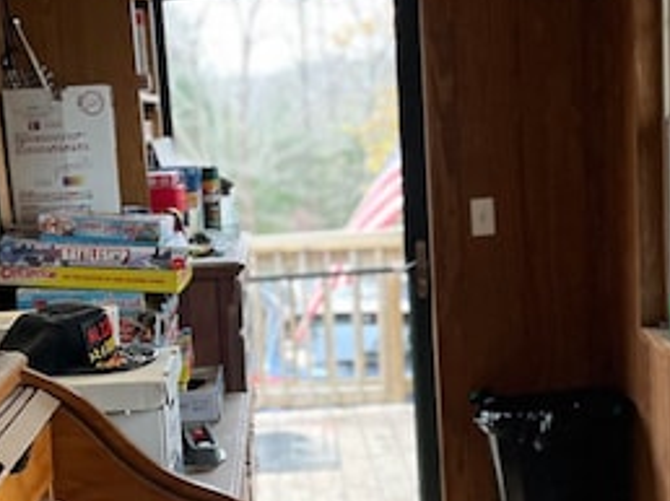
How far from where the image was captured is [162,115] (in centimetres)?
393

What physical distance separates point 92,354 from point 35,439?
499mm

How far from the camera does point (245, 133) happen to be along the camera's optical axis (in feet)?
13.9

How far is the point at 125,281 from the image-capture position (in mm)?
2558

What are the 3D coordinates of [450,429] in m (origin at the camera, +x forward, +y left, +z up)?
(4.02, -0.39, -0.61)

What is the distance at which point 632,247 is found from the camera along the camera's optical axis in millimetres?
3668

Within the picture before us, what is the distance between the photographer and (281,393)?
15.5 feet

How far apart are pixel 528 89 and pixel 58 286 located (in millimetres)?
1891

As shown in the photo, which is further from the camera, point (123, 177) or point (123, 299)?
point (123, 177)

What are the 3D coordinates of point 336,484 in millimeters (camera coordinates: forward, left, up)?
(4461, -3, -888)

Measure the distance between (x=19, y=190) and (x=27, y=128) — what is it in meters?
0.15

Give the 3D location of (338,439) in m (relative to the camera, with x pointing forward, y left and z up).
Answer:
(4.66, -0.01, -0.75)

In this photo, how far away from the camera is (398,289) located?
14.4 ft

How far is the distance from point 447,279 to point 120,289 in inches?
64.7

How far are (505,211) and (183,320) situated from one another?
121cm

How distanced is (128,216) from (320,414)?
7.32ft

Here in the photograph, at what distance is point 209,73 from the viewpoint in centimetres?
408

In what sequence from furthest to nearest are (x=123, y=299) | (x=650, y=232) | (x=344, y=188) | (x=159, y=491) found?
(x=344, y=188)
(x=650, y=232)
(x=123, y=299)
(x=159, y=491)

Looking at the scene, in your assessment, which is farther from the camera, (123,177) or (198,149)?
(198,149)

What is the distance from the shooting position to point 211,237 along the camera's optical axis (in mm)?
3474

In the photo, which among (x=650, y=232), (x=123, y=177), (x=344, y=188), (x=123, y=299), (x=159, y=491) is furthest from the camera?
(x=344, y=188)

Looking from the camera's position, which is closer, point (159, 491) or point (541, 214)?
point (159, 491)

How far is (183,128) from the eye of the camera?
415 cm
